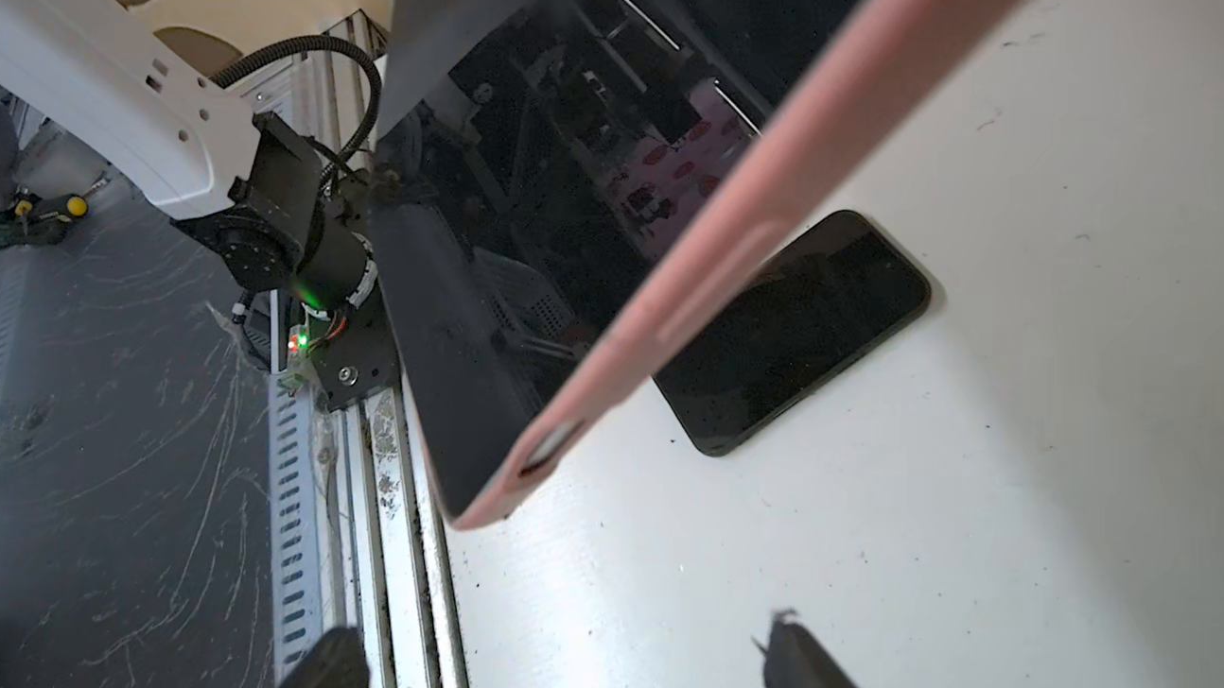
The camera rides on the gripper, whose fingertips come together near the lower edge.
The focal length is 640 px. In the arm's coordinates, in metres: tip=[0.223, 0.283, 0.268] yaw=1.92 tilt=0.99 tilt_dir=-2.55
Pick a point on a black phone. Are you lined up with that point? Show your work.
Black phone: pixel (837, 291)
Going straight down, the gripper lands at: (737, 657)
Offset right in the image ~ 0.079 m
Offset up in the image ~ 0.170 m
Image right, in the arm's axes = (cos(yaw), sin(yaw)) = (cos(1.92), sin(1.92)) = (-0.342, 0.940)
Image up, in the arm's axes = (-sin(yaw), cos(yaw)) = (-0.940, -0.342)
Move = offset right * image right + offset up * image up = 0.079 * (-0.342, 0.940) + 0.170 * (-0.940, -0.342) = (-0.187, 0.016) m
Goal = tip + move = (0.223, 0.283) + (-0.187, 0.016) = (0.036, 0.299) m
Distance to move = sqrt((-0.187)**2 + 0.016**2) = 0.188 m
Lined up (within 0.02 m)? 0.188 >= 0.02, so no
